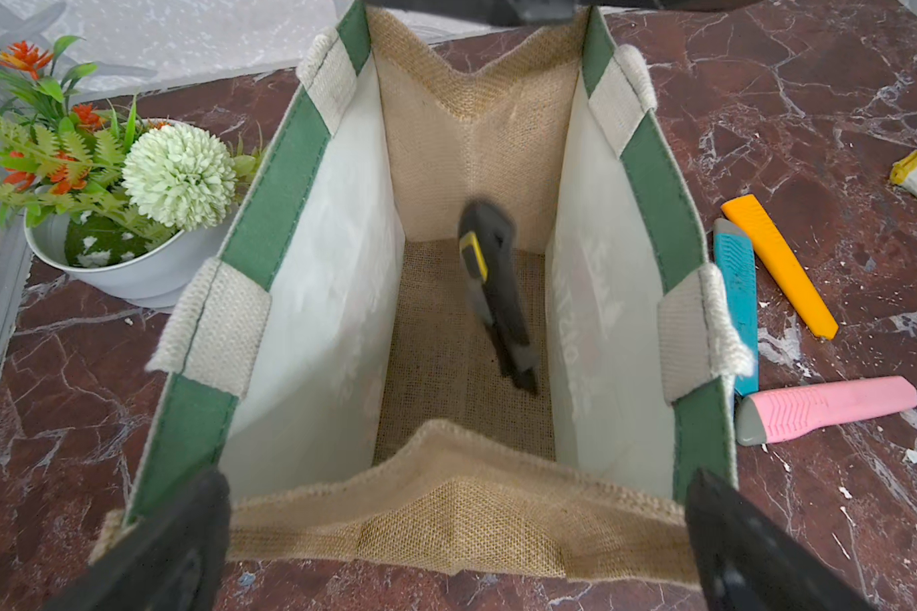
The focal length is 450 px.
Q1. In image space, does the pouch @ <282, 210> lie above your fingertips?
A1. Yes.

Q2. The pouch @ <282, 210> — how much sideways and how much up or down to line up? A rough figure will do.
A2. That's 77 millimeters to the left and 11 millimeters up.

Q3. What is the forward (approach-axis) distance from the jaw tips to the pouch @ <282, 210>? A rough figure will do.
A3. 116 millimeters ahead.

